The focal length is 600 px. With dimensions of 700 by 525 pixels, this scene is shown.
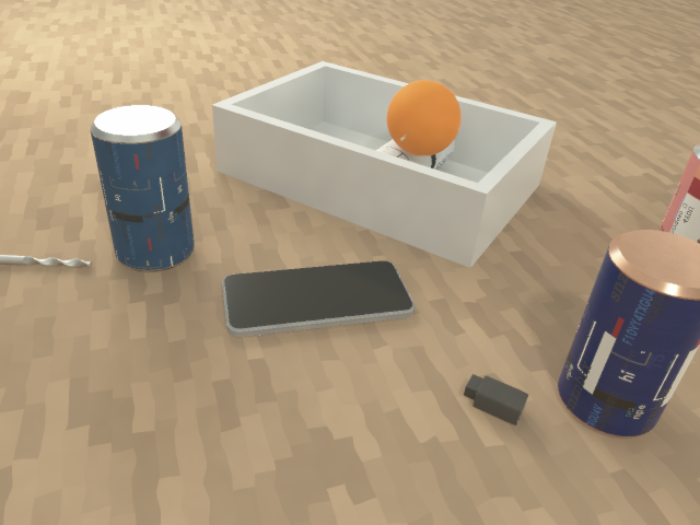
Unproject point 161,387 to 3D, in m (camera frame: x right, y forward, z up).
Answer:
(-0.125, 0.396, -0.083)

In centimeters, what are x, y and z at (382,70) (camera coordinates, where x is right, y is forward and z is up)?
(5.3, 97.7, 31.5)

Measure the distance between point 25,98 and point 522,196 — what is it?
0.646 meters

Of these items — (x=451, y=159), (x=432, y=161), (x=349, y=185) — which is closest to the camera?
(x=349, y=185)

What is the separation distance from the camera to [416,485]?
348 millimetres

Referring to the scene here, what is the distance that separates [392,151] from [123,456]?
1.219 feet

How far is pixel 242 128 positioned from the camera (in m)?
0.603

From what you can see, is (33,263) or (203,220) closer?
(33,263)

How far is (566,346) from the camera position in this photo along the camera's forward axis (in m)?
0.455

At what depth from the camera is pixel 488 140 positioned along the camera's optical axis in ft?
2.189

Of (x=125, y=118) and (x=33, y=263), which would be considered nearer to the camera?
(x=125, y=118)

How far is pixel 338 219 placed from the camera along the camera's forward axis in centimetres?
58.6

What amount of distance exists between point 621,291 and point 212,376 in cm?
26.4

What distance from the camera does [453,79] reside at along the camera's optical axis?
37.90 inches

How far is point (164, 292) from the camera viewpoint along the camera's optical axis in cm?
47.7

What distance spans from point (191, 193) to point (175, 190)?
0.477 feet

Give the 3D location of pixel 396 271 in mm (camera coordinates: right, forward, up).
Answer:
(39, 506, -8)

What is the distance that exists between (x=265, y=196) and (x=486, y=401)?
327 millimetres

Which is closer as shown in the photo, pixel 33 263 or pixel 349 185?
pixel 33 263

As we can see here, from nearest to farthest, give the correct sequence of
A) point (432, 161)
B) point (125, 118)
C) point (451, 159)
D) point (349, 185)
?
point (125, 118)
point (349, 185)
point (432, 161)
point (451, 159)

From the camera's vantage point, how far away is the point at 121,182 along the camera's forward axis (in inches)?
17.54

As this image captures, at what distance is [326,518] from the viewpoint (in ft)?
1.073

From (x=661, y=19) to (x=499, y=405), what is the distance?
1408 millimetres
